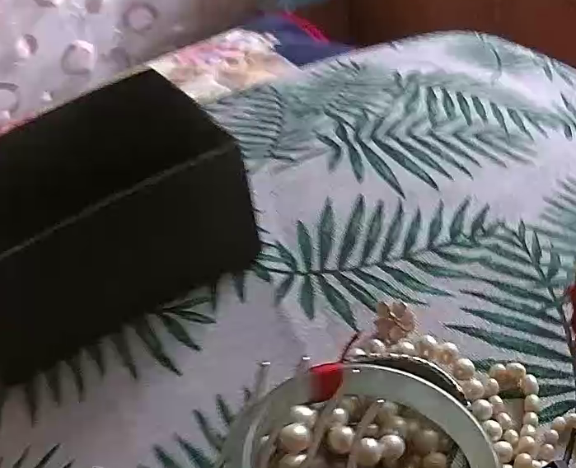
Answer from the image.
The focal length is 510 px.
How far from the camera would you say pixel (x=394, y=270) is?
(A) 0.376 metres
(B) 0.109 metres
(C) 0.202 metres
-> C
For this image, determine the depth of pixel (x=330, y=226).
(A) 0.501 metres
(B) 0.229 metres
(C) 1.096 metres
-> B
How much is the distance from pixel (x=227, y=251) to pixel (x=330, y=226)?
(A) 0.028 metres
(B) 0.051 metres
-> B
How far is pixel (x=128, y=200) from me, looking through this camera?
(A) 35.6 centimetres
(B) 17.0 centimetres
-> B
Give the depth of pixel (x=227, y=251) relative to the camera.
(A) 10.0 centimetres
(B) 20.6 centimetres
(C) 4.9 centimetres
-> B
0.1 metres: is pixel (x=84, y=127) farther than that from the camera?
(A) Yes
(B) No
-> A
